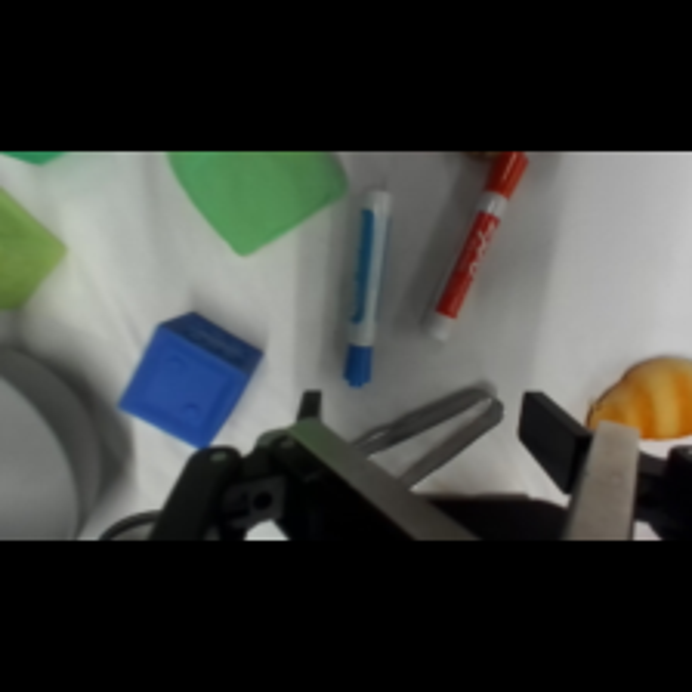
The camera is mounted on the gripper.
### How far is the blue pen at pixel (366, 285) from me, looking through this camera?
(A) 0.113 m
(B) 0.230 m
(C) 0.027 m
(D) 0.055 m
(B) 0.230 m

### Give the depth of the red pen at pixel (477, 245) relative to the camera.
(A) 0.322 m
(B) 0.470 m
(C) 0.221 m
(C) 0.221 m

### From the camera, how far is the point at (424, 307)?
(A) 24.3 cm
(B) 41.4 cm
(A) 24.3 cm

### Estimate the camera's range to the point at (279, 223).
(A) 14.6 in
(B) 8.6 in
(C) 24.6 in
(B) 8.6 in

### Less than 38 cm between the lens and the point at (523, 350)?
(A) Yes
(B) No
(A) Yes

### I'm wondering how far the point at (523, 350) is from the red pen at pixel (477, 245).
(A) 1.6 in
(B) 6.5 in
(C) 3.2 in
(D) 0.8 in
(C) 3.2 in

